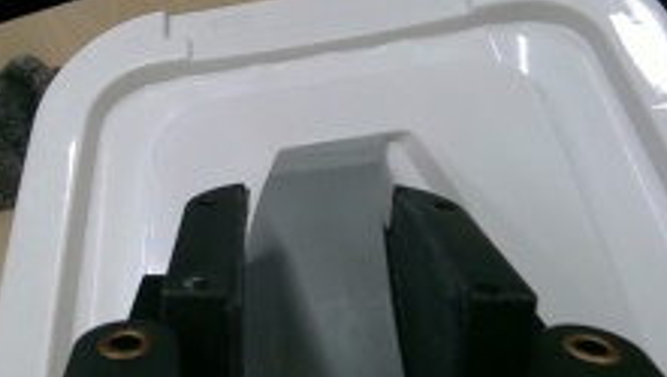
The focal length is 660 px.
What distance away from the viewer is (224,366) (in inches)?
2.83

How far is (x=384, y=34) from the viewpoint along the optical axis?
7.20 inches

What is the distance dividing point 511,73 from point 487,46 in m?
0.013

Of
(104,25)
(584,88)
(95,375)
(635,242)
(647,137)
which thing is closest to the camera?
(95,375)

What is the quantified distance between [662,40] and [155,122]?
13.3cm

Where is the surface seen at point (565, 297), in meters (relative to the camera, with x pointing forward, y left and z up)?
(0.132, -0.044, -0.021)

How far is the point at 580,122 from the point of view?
16.4cm

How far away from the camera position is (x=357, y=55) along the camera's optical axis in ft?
0.595

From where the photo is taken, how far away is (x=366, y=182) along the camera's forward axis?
0.111 m

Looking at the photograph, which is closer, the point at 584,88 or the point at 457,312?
the point at 457,312

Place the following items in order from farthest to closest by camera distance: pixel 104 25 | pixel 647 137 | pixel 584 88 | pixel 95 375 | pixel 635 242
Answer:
1. pixel 104 25
2. pixel 584 88
3. pixel 647 137
4. pixel 635 242
5. pixel 95 375

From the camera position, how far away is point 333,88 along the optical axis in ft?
0.567

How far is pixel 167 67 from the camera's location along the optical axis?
177mm

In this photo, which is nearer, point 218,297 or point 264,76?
point 218,297

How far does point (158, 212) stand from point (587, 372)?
0.360 ft

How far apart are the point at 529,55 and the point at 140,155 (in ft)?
0.350

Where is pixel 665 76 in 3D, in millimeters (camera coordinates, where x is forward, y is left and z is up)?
(170, -80, 27)

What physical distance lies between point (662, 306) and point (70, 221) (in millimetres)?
123

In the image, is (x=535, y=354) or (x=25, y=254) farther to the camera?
(x=25, y=254)

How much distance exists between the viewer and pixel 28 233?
0.146m

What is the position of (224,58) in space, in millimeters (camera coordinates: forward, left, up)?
(177, 30, 35)

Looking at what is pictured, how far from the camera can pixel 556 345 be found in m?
0.071

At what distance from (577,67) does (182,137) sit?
0.105 meters
